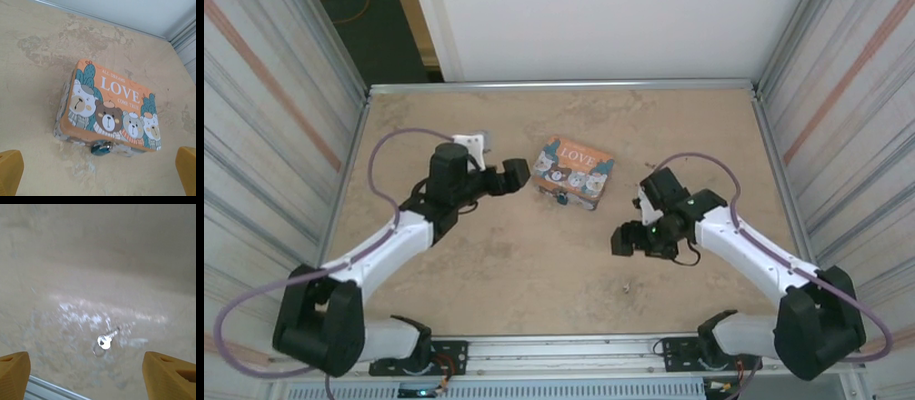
What lateral offset do the fingertips have to make up to be aligned with the key @ (x=104, y=341)? (in cm)
=> 2.0 cm to the right.
What's the approach-axis offset to the key @ (x=104, y=341) from the fingertips? (in cm)
=> 6.8 cm.
